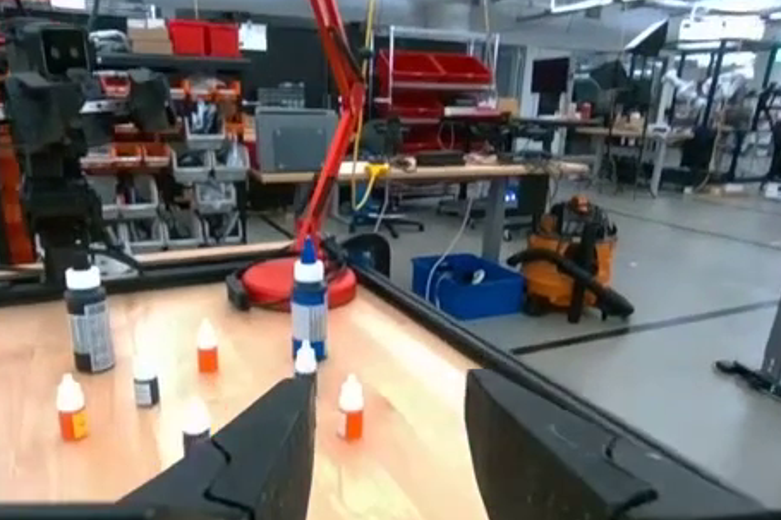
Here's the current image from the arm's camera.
Straight-line range from the fingertips to the orange-bodied bottle at [352, 395]: 30.6 centimetres.
